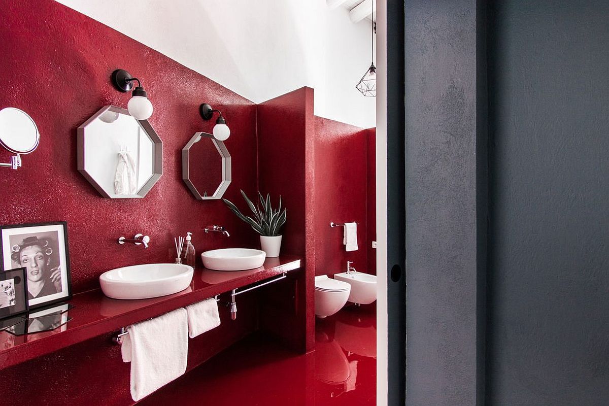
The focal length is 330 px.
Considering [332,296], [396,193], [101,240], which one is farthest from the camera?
[332,296]

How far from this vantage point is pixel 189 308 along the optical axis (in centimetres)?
188

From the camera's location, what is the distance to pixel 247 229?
3.13 metres

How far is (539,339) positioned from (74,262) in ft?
6.68

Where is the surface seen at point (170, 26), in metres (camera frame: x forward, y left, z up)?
(2.38, 0.96, 1.26)

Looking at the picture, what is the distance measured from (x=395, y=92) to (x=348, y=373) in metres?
2.31

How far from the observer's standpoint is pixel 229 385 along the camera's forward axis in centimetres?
235

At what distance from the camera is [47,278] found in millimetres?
1592

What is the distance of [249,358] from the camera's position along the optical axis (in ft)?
9.03

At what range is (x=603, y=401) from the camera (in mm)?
574

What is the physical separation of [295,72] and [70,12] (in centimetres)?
226

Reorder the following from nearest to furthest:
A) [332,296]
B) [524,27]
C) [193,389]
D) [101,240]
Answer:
[524,27]
[101,240]
[193,389]
[332,296]

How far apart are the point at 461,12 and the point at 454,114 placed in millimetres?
220

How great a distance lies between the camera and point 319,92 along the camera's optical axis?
4.02m

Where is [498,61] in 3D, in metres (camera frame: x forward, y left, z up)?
(0.70, -0.41, 0.30)

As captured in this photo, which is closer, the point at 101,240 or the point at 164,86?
the point at 101,240

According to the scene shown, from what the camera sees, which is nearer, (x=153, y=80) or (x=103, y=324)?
(x=103, y=324)

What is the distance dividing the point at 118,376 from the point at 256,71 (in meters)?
2.68

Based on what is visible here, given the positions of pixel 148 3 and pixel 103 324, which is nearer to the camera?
pixel 103 324

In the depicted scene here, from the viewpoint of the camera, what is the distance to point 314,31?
3.95 meters

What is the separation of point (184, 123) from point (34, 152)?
1049 millimetres

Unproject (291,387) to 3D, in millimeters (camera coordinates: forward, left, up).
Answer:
(2326, 90, -1288)

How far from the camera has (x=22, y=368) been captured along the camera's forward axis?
1551 mm
